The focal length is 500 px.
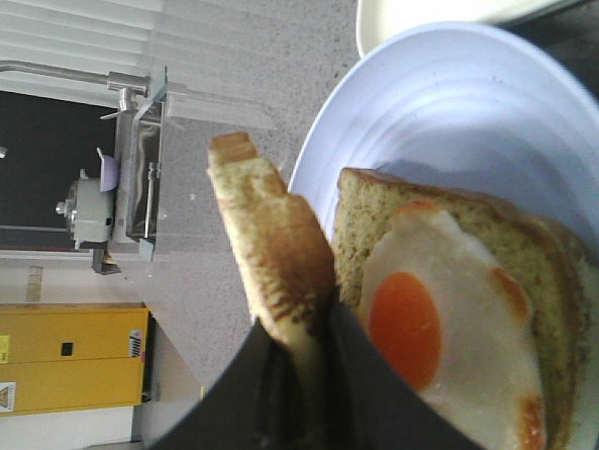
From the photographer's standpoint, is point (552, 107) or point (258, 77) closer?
point (552, 107)

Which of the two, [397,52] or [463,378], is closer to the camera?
[463,378]

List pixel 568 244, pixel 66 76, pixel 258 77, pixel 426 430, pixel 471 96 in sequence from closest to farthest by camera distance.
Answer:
pixel 426 430, pixel 568 244, pixel 471 96, pixel 258 77, pixel 66 76

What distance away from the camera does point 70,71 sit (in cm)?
121.8

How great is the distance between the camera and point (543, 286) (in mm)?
138

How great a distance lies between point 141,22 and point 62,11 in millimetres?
175

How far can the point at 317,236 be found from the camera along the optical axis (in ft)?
0.341

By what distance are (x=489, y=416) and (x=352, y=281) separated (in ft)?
0.310

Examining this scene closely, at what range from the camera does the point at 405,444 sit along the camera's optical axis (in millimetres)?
65

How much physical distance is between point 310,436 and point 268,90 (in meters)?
0.355

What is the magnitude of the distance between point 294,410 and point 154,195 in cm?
88.8

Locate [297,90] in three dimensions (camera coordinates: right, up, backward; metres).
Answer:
(-0.001, 0.098, -0.361)

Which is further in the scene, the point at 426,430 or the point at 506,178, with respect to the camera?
the point at 506,178

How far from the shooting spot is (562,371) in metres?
0.136

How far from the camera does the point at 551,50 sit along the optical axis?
0.170m

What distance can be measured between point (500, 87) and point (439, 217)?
5.2 cm

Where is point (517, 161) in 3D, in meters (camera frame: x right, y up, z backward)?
(0.078, 0.023, -0.180)

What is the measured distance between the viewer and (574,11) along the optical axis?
16.3 cm

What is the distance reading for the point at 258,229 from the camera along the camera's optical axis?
105 mm

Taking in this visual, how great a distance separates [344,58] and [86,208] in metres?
1.547

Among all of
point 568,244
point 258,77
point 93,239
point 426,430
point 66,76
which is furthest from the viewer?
point 93,239

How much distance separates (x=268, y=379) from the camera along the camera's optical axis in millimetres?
84

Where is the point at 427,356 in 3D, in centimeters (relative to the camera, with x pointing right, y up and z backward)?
(4.2, -4.2, -16.3)
